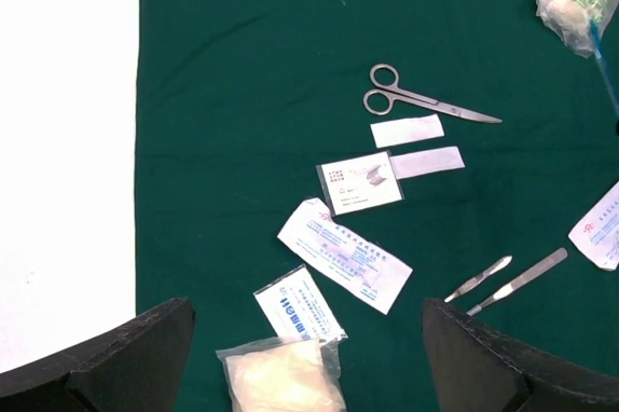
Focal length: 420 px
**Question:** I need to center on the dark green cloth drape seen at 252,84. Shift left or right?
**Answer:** Going by the photo, left.

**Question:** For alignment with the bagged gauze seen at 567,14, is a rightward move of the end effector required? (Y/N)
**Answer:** Y

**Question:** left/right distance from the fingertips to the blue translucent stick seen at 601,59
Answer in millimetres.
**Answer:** Around 286 mm right.

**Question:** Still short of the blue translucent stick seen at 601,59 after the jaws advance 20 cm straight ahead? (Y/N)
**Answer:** Y

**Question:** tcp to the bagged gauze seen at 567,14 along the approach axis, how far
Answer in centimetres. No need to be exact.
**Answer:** Roughly 36 cm.

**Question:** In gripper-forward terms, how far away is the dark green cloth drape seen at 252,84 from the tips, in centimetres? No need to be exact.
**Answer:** 27 cm along the approach axis.

